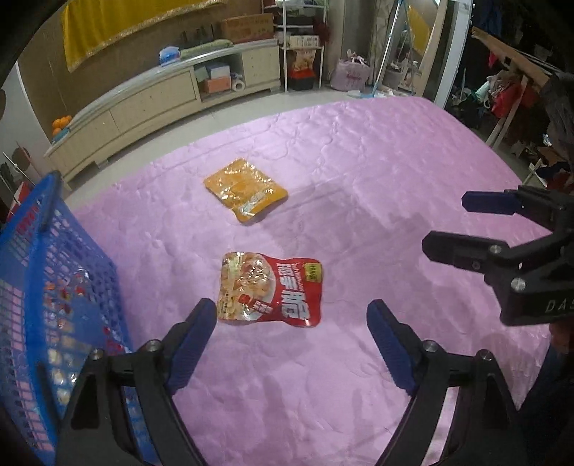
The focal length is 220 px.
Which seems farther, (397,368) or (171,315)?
(171,315)

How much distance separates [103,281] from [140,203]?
121 millimetres

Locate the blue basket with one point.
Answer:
(53, 272)

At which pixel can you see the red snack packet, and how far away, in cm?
(271, 289), 16.7 cm

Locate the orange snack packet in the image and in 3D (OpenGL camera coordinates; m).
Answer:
[246, 190], at (-0.047, 0.053, -0.227)

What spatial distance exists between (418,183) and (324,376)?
0.25 meters

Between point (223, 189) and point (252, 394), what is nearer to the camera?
point (252, 394)

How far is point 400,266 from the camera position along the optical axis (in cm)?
18.6

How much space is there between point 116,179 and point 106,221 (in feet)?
3.39

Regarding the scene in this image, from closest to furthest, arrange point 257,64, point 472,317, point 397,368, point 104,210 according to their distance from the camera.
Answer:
point 397,368 → point 472,317 → point 104,210 → point 257,64

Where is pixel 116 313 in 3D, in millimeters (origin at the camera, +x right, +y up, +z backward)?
(-159, -67, -146)

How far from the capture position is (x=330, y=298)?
0.566 ft

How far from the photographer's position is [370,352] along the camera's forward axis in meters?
0.15

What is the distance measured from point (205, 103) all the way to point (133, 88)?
0.49 metres

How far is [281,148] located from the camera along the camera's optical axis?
272 millimetres

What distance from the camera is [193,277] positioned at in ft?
0.60

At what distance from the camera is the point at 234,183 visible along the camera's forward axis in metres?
0.23

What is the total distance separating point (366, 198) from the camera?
0.745 feet

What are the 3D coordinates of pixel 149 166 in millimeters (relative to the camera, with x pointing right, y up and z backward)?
(-210, 110, -267)

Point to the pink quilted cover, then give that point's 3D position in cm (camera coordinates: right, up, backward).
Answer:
(358, 172), at (8.3, 8.2, -24.8)

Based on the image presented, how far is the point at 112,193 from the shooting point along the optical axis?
0.801ft
